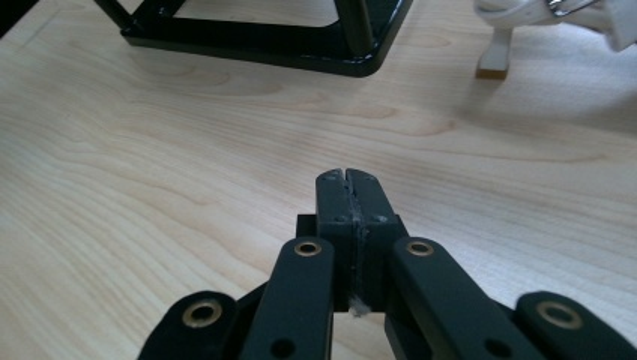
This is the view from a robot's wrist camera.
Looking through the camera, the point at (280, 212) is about 18 cm away.
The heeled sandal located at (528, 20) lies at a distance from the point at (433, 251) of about 11 cm.
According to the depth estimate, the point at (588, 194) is 14 cm from the camera.
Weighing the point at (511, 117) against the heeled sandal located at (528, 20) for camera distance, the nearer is the heeled sandal located at (528, 20).
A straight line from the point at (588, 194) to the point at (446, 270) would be 12 cm long.
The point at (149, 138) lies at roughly 25 cm from the camera.
